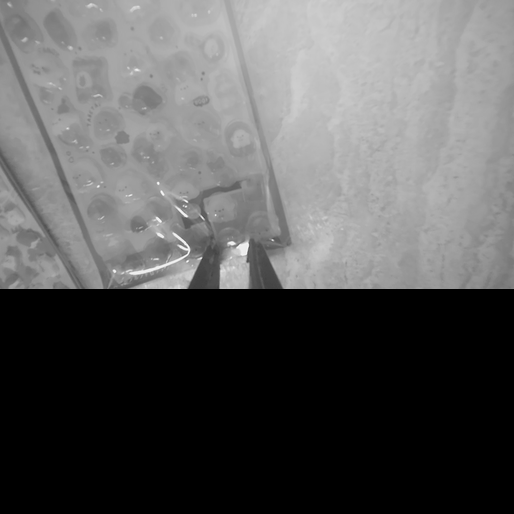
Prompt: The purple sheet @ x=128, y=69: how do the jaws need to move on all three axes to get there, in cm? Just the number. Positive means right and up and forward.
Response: [-4.5, 7.3, 2.4]

